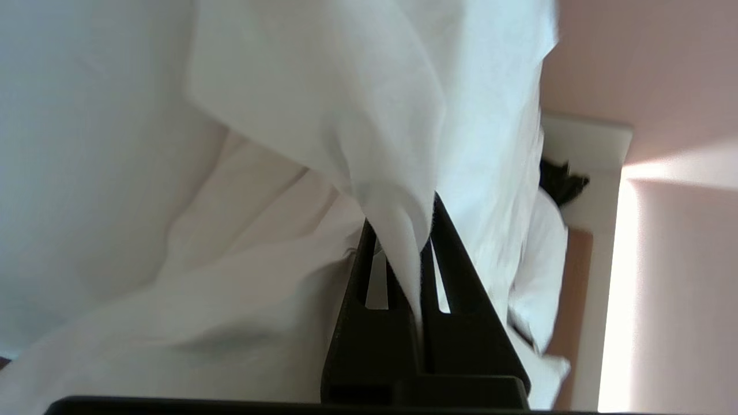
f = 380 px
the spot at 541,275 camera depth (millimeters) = 1789
